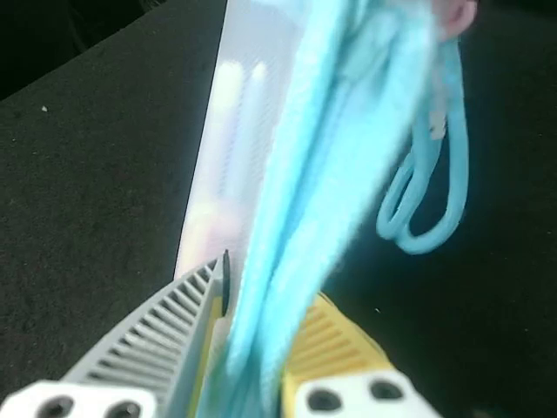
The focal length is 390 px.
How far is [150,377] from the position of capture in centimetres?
8.2

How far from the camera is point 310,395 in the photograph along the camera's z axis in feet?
0.25

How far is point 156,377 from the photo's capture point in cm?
8.3

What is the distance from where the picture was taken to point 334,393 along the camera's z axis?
0.07 metres

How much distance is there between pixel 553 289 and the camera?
20.9 centimetres

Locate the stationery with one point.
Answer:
(232, 114)

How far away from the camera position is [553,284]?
0.21 m
